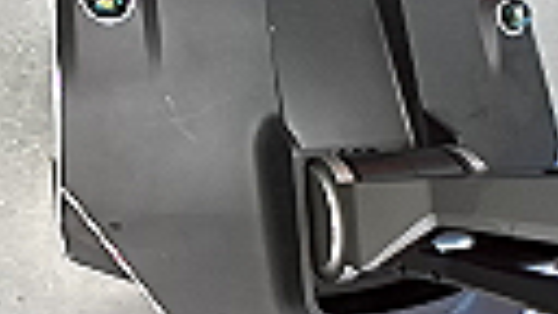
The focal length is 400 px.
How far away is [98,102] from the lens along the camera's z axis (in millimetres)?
395

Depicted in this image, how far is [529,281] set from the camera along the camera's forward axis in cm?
22.9

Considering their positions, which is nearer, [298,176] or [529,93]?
[298,176]

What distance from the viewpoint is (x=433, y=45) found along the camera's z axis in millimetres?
542

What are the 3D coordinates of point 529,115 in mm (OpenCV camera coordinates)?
(361, -60, 571)

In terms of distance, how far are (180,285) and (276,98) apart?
0.731 ft

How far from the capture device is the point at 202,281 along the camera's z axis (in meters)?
0.385

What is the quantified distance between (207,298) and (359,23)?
415mm

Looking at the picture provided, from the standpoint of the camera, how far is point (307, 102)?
19.48 inches

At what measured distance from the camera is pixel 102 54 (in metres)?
0.403

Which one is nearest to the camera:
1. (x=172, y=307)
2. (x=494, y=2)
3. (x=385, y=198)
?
(x=385, y=198)

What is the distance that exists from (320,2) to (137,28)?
0.261m

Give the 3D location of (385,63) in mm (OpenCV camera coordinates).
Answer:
(149, -131, 553)

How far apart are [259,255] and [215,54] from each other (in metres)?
0.222

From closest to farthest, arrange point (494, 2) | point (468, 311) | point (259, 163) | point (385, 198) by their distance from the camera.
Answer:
point (385, 198) < point (259, 163) < point (468, 311) < point (494, 2)

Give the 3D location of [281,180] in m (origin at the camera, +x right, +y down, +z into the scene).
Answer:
(0.002, 0.025, 0.406)

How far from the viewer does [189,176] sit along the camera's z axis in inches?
15.88

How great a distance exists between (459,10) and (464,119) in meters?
0.163

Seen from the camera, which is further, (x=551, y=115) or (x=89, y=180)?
(x=551, y=115)

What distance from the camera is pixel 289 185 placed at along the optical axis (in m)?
0.396

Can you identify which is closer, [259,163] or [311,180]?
[311,180]

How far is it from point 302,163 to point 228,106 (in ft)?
0.350

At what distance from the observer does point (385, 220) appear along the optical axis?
0.309 metres
